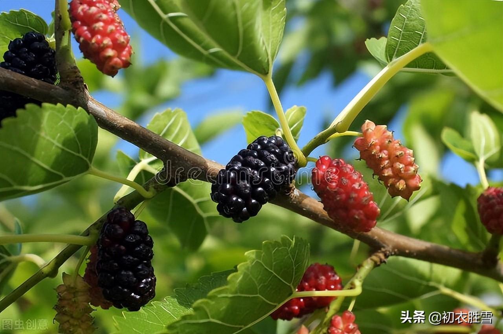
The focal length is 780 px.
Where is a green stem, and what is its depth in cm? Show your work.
Pixel: (376, 87)
Edge pixels: (330, 125), (427, 42)
Size in the image = √((427 - 330)² + (125 - 42)²) = 128 px
Actual size ≈ 3.1 cm
Depth = focal length × actual size / size in the image = 780 × 3.1 / 128 = 18.9 cm
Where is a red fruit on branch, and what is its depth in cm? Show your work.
Pixel: (388, 160)
Edge pixels: (362, 125), (412, 192)
Size in the image = √((412 - 362)² + (192 - 125)²) = 84 px
Actual size ≈ 2.0 cm
Depth = focal length × actual size / size in the image = 780 × 2.0 / 84 = 18.6 cm
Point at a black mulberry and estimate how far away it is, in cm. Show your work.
Pixel: (125, 261)
Edge pixels: (120, 208), (130, 310)
Size in the image = √((130 - 120)² + (310 - 208)²) = 102 px
Actual size ≈ 2.4 cm
Depth = focal length × actual size / size in the image = 780 × 2.4 / 102 = 18.4 cm
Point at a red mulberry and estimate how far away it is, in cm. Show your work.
Pixel: (345, 195)
Edge pixels: (319, 159), (371, 229)
Size in the image = √((371 - 319)² + (229 - 159)²) = 87 px
Actual size ≈ 2.1 cm
Depth = focal length × actual size / size in the image = 780 × 2.1 / 87 = 18.8 cm
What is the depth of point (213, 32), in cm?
19.2
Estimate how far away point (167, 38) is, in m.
0.204
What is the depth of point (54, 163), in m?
0.173
